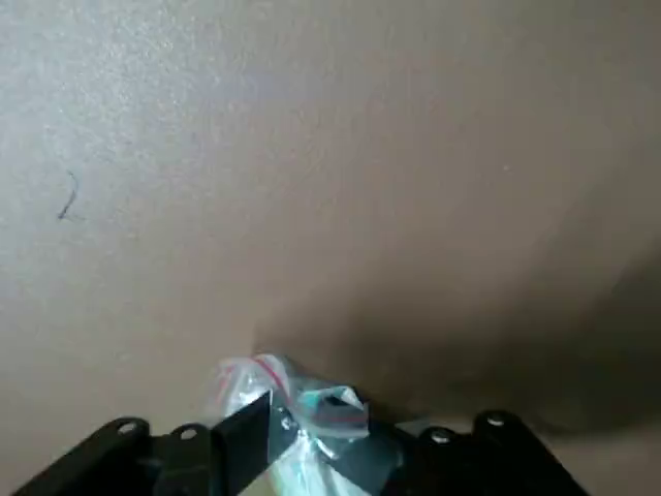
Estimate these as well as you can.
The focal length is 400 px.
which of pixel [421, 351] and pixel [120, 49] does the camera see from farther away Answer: pixel [421, 351]
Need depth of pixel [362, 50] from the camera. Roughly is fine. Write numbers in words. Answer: seventy-eight millimetres
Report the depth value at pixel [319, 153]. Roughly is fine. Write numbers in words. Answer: ninety-two millimetres
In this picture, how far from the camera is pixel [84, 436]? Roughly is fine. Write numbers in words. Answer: two hundred twelve millimetres
